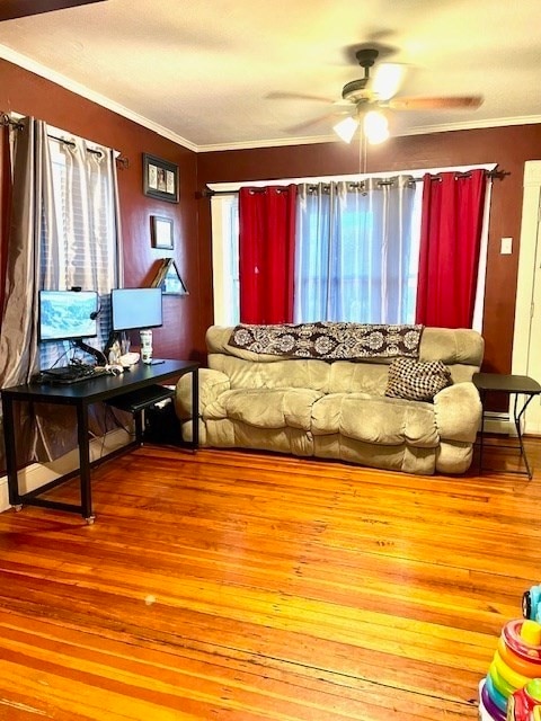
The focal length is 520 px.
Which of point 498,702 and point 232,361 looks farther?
point 232,361

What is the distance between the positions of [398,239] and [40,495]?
10.8 ft

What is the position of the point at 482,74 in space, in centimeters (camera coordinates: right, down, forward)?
(128, -172, 316)

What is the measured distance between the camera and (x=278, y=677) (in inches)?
67.6

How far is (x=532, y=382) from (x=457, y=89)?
2.01 m

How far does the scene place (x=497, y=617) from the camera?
6.62 ft

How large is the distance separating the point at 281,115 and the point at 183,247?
1.45 meters

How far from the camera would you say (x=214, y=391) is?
13.3 ft

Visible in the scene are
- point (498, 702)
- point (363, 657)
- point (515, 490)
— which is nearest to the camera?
point (498, 702)

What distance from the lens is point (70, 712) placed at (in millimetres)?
1583

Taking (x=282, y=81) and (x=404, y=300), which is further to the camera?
(x=404, y=300)

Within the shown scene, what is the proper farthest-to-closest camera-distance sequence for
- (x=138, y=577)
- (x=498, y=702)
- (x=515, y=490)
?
(x=515, y=490)
(x=138, y=577)
(x=498, y=702)

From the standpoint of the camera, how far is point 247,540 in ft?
8.62

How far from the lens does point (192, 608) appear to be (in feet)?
6.84

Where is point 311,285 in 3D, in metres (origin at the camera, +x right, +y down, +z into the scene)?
(0.37, -0.67, 4.68)

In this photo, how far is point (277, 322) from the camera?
477 centimetres

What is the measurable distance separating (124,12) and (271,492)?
2.65 metres

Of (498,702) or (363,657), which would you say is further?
(363,657)

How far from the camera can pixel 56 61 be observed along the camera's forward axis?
3.00 meters

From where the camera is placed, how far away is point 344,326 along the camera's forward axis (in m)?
4.35

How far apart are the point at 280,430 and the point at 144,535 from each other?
140 cm

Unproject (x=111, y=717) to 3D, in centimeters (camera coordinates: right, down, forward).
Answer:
(-48, 107, 157)

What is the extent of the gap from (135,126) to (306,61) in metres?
1.60
